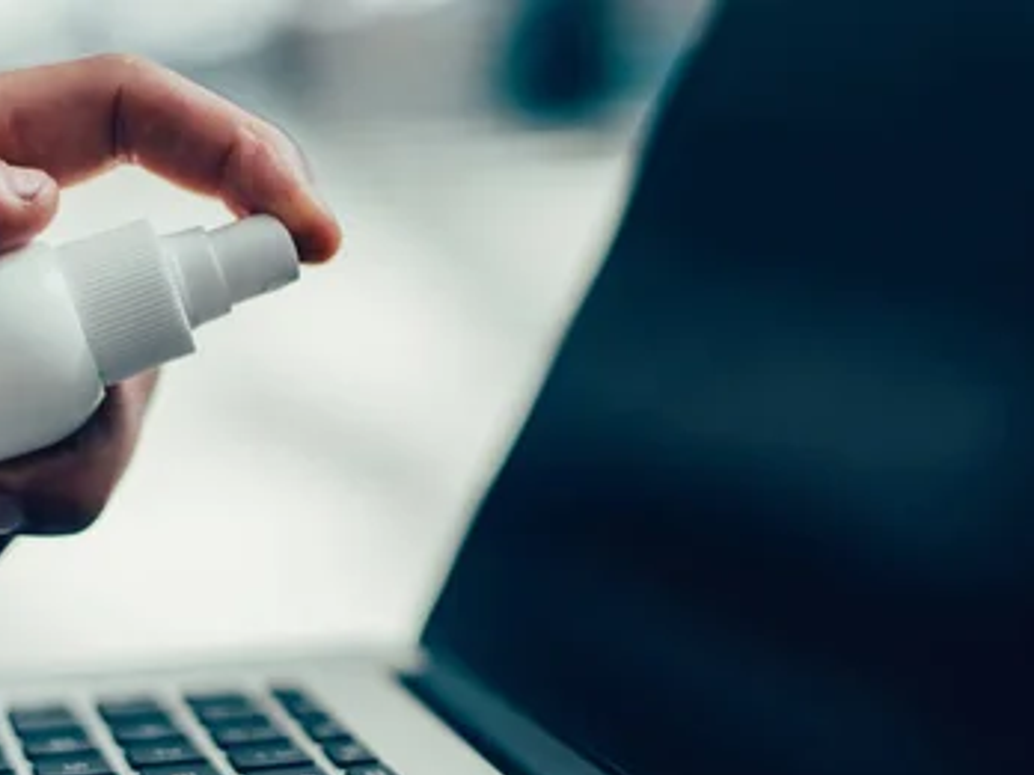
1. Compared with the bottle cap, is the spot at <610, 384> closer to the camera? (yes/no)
No.
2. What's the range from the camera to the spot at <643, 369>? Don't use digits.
Sixty centimetres.
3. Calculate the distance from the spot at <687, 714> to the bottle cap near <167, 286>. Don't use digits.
Thirteen centimetres.
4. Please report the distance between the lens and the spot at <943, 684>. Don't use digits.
Forty-eight centimetres.
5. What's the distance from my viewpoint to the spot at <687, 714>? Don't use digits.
Fifty-four centimetres.
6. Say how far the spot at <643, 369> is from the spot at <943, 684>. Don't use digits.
Fourteen centimetres.
